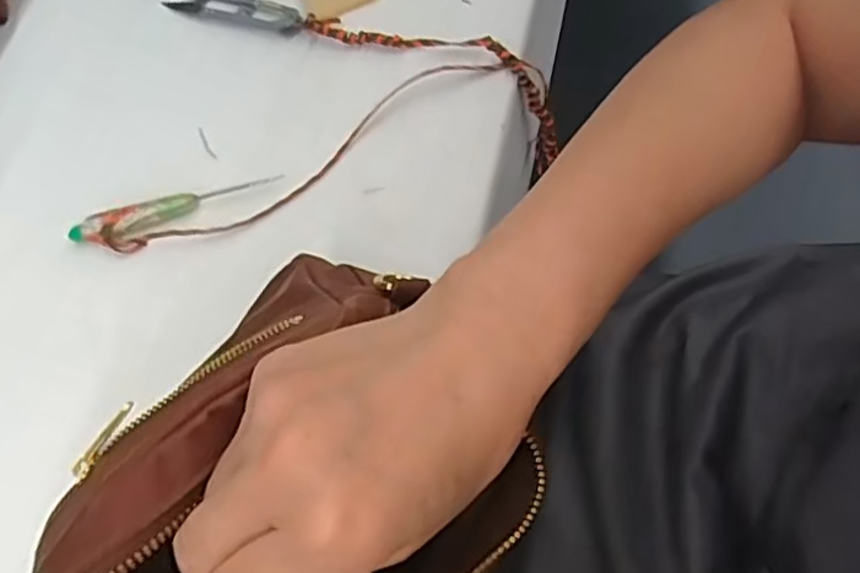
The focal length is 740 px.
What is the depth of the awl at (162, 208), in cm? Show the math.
Edges: (71, 227), (282, 178)
True span: about 11.6 cm
Span in the image = sqrt((282 - 71)^2 + (227 - 178)^2) = 217 px
Depth = focal length * true span / span in the image = 740 * 11.6 / 217 = 39.6 cm
